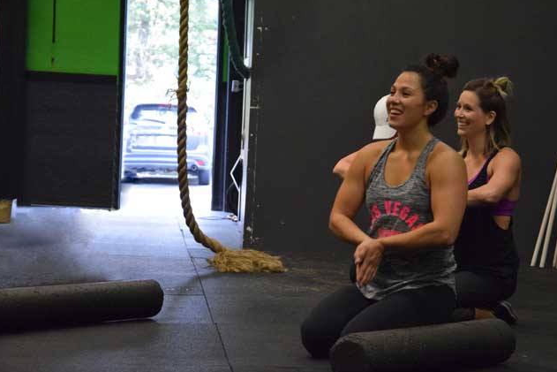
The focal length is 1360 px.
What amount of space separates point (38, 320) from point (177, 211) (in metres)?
7.66

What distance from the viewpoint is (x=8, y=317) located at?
439cm

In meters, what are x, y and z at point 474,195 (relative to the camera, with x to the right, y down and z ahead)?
(0.71, 0.04, 4.92)

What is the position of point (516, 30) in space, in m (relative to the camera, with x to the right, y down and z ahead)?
(1.46, -0.95, 8.33)

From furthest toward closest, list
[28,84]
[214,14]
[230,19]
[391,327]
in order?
1. [214,14]
2. [28,84]
3. [230,19]
4. [391,327]

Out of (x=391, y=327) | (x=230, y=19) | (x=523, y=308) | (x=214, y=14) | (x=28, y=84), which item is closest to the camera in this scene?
(x=391, y=327)

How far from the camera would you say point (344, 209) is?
4122 millimetres

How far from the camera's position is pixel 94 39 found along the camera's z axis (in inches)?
485

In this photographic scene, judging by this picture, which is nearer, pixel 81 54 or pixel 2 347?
pixel 2 347

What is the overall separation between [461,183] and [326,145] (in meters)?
4.45

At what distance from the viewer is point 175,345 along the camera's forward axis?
432 centimetres

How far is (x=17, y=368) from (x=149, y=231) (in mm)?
5808

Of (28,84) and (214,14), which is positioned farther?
(214,14)

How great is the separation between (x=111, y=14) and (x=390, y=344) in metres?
9.14

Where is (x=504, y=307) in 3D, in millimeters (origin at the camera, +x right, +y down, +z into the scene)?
(869, 465, 5245)

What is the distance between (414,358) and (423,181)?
1.77 ft

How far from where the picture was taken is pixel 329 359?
13.5ft

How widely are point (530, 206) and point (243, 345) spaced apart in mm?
4378

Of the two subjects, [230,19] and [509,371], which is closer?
[509,371]

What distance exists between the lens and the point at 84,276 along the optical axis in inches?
251

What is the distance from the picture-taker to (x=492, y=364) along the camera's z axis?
4.16 m

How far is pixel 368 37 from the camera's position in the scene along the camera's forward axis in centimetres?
827

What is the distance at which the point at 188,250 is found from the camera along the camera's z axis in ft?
26.6
